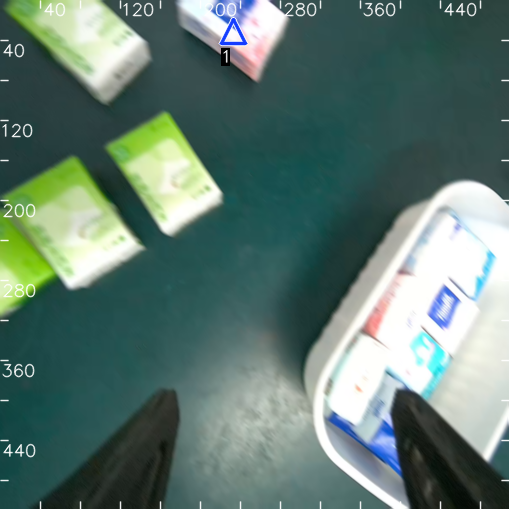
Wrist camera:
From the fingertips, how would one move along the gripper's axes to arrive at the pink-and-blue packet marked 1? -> The fingertips need to go 0.042 meters left, 0.130 meters up and 0.216 meters forward.
